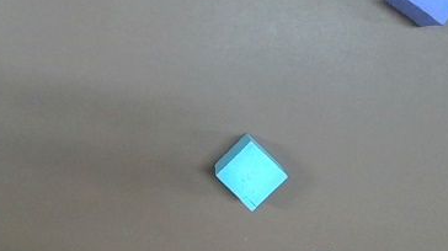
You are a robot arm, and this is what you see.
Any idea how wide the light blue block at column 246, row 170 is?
~0.067 m
